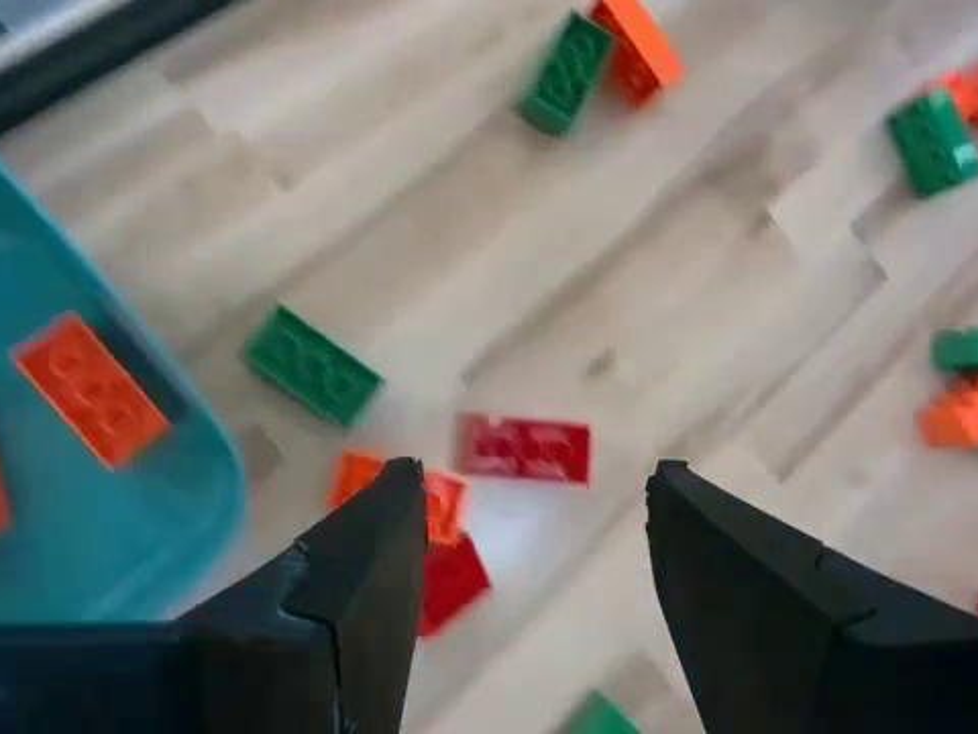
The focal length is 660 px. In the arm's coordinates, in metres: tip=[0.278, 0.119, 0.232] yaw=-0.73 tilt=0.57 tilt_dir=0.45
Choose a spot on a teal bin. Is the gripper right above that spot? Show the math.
Teal bin: pixel (5, 266)
Spot straight below the gripper: (389, 489)
Offset right in the image ~ -0.182 m
Offset up in the image ~ 0.103 m
Image right, in the arm's axes = (cos(yaw), sin(yaw)) = (cos(-0.73), sin(-0.73)) = (0.745, -0.667)
Image up, in the arm's axes = (-sin(yaw), cos(yaw)) = (0.667, 0.745)
Move = offset right * image right + offset up * image up = -0.182 * (0.745, -0.667) + 0.103 * (0.667, 0.745) = (-0.067, 0.198) m
Target = tip + move = (0.278, 0.119) + (-0.067, 0.198) = (0.211, 0.317) m
Length of the move = sqrt((-0.067)**2 + 0.198**2) = 0.209 m
Lined up (within 0.02 m)? 0.209 >= 0.02, so no
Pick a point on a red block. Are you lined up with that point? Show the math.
Red block: pixel (522, 447)
Spot straight below the gripper: (389, 489)
Offset right in the image ~ 0.066 m
Offset up in the image ~ 0.021 m
Image right, in the arm's axes = (cos(yaw), sin(yaw)) = (cos(-0.73), sin(-0.73)) = (0.745, -0.667)
Image up, in the arm's axes = (-sin(yaw), cos(yaw)) = (0.667, 0.745)
Move = offset right * image right + offset up * image up = 0.066 * (0.745, -0.667) + 0.021 * (0.667, 0.745) = (0.063, -0.028) m
Target = tip + move = (0.278, 0.119) + (0.063, -0.028) = (0.341, 0.091) m
Length of the move = sqrt(0.063**2 + (-0.028)**2) = 0.069 m
Lined up (within 0.02 m)? 0.069 >= 0.02, so no
